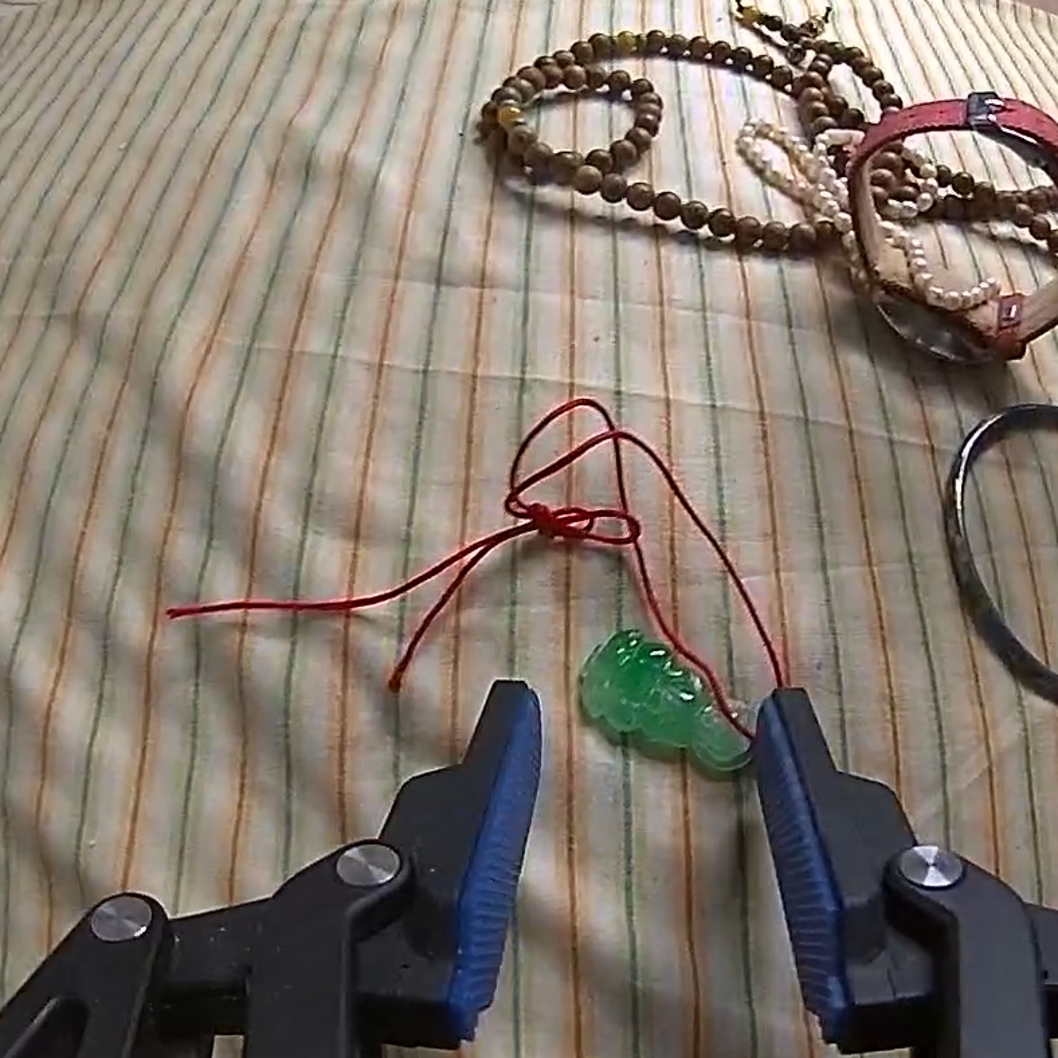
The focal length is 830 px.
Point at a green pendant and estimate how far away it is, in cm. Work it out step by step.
Pixel: (641, 692)
Edges: (644, 745), (692, 672)
Size in pixels = √((692 − 644)² + (745 − 672)²) = 87 px
True size ≈ 1.5 cm
Depth = focal length × true size ÷ size in pixels = 830 × 1.5 ÷ 87 = 14.3 cm
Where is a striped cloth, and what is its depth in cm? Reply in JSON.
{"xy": [36, 321], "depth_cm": 14.7}
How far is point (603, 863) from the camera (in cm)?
12.2
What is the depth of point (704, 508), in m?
0.15
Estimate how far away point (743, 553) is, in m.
0.15
